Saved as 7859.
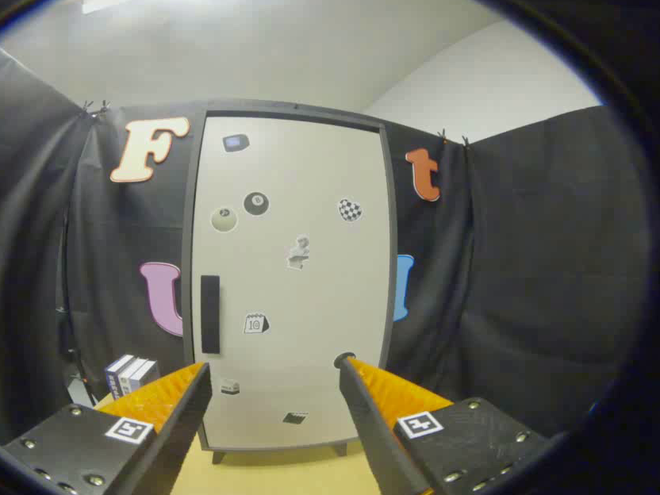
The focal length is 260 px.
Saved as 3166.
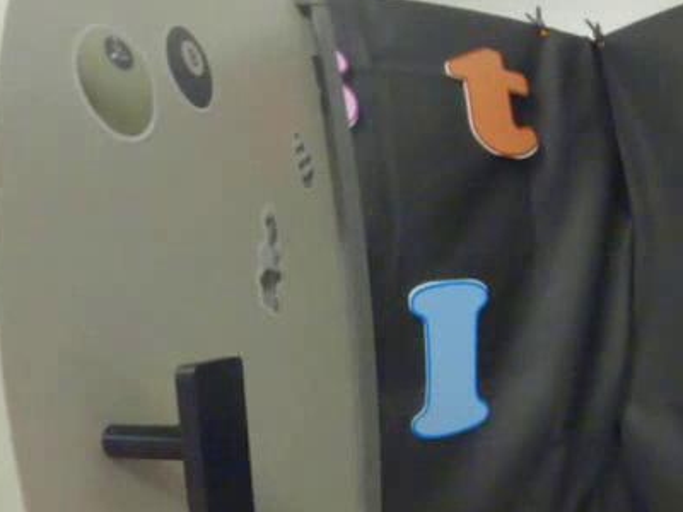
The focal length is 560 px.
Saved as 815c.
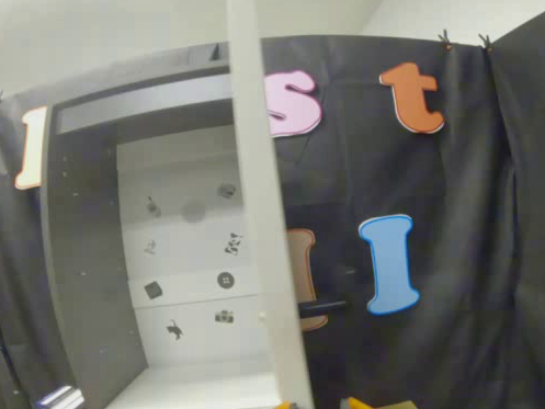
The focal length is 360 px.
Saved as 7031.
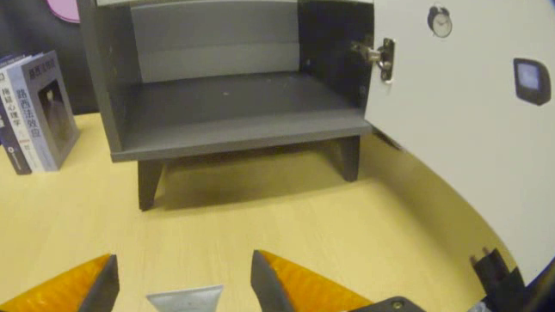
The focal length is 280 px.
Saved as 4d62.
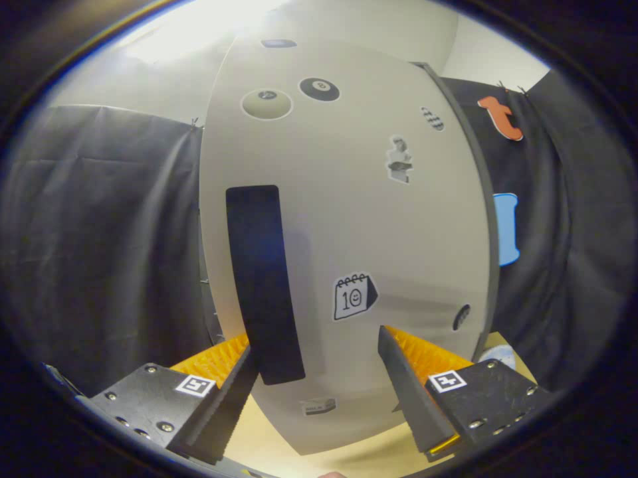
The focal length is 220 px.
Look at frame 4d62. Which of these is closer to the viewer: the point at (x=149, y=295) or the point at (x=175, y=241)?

The point at (x=149, y=295)

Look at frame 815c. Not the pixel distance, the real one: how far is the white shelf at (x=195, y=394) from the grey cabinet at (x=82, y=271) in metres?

0.336 metres

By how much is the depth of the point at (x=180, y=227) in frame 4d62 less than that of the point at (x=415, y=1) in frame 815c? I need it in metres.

0.721 metres

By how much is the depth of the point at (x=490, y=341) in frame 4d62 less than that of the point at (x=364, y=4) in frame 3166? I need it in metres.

0.436 metres

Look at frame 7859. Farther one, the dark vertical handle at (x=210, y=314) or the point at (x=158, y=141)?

The point at (x=158, y=141)

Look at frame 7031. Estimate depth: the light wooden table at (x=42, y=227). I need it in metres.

0.329 metres

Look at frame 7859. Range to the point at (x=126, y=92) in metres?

1.250 metres

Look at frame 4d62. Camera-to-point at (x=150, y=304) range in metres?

0.650 metres

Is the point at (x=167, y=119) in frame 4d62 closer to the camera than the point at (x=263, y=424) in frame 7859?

No

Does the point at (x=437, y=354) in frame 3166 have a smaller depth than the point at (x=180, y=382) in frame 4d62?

No

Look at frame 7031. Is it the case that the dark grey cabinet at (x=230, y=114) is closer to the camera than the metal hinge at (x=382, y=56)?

No

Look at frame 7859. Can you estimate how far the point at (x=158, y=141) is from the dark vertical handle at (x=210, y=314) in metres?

0.851 metres

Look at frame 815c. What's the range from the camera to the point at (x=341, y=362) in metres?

0.958 metres

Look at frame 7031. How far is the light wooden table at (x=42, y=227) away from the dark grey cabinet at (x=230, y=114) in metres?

0.377 metres

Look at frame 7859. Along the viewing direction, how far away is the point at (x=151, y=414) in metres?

0.064 metres

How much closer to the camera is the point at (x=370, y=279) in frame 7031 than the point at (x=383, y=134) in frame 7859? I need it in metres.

0.167 metres

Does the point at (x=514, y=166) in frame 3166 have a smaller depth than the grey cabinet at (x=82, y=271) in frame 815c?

No

